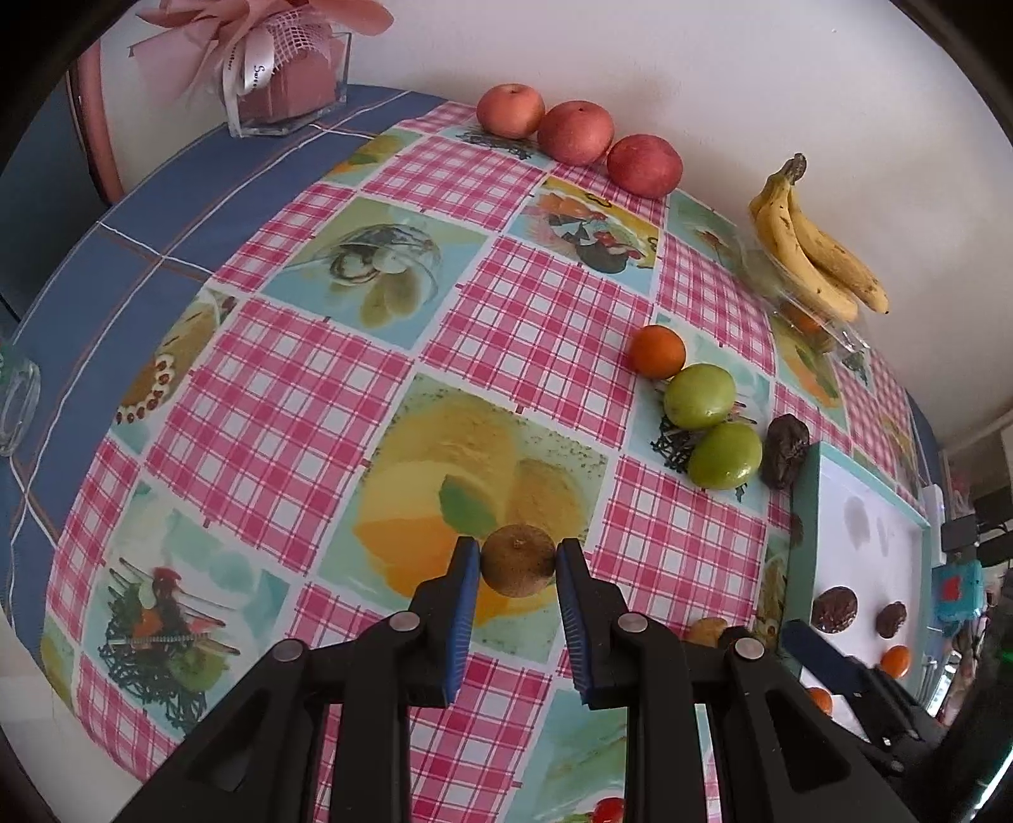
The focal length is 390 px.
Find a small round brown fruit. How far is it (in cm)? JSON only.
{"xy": [518, 555], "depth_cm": 11.7}
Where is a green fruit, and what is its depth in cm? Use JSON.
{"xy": [701, 392], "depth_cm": 20.1}
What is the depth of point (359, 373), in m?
0.19
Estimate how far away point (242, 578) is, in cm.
14.1
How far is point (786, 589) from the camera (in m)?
0.21
